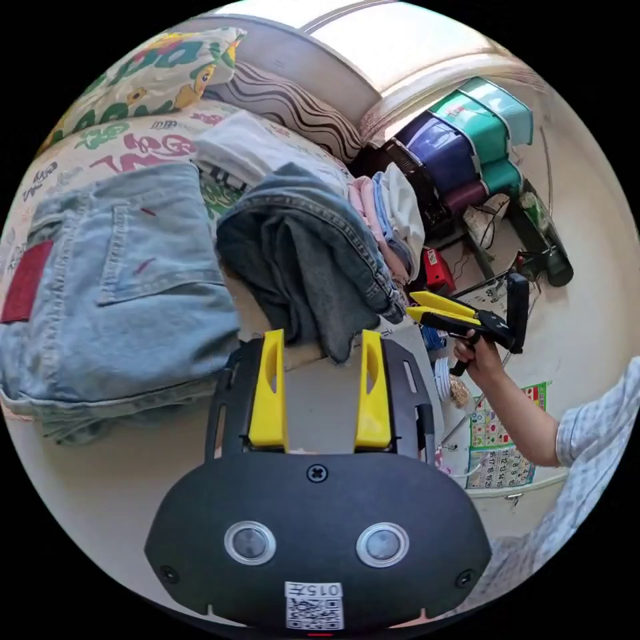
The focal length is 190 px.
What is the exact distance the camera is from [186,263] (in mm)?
160

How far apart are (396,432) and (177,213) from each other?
0.963ft

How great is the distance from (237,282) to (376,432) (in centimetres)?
26.8

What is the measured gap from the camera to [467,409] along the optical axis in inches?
38.84

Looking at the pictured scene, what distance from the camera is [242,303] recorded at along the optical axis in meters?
0.259

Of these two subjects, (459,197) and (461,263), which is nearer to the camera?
(459,197)

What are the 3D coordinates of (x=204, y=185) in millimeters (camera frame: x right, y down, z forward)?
(-219, -261, 248)

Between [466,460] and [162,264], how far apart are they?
2141 mm

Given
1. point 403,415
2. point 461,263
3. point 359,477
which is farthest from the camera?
point 461,263

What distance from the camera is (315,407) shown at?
11.51 inches

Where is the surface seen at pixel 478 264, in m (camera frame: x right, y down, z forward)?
(1.280, -0.500, 1.162)

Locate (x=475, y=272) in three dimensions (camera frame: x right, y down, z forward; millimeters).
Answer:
(1255, -436, 1191)

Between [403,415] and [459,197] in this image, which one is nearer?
[403,415]

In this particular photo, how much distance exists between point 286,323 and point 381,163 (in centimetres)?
122.9

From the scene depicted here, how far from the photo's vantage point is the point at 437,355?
137.8cm

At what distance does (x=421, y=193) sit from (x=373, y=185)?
745 mm

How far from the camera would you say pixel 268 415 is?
0.068 metres

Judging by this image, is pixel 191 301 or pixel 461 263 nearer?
pixel 191 301

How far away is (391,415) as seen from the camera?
69mm

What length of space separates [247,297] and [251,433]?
0.237 metres

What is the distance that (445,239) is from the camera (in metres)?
1.309

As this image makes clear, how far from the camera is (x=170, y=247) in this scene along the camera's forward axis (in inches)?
6.09

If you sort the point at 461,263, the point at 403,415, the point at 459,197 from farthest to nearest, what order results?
the point at 461,263
the point at 459,197
the point at 403,415
